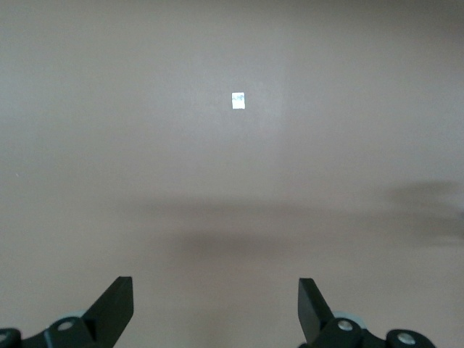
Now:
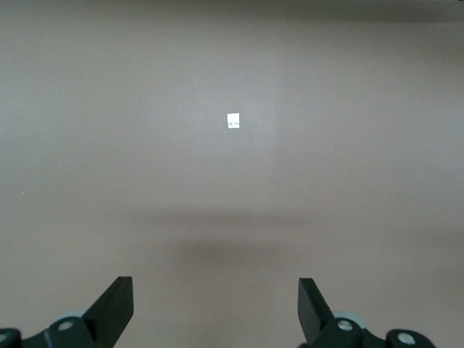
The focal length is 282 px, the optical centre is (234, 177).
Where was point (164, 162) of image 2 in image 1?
[164, 144]
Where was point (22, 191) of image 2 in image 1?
[16, 174]
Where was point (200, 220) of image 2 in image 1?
[202, 205]
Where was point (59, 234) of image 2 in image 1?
[56, 219]
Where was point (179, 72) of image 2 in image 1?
[181, 47]
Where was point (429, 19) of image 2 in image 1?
out of view
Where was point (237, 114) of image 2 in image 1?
[242, 94]
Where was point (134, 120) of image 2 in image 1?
[133, 99]
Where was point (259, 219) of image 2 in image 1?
[263, 205]
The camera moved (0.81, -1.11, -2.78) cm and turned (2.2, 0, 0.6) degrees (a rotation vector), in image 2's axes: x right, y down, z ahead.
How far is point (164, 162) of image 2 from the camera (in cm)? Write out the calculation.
In image 1: (164, 144)
Lens distortion: small
With the camera's turn undone = (164, 144) rotated by (-2.2, 0, -0.6) degrees = (164, 156)
Shift in y = 156 − 162 = -6 px, too small to triangulate
Estimated depth ≈ 59.3 cm
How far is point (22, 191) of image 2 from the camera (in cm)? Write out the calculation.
In image 1: (16, 174)
Lens distortion: small
With the camera's turn undone = (16, 174) rotated by (-2.2, 0, -0.6) degrees = (16, 187)
Shift in x = 16 − 22 = -6 px, too small to triangulate
Estimated depth ≈ 59.6 cm
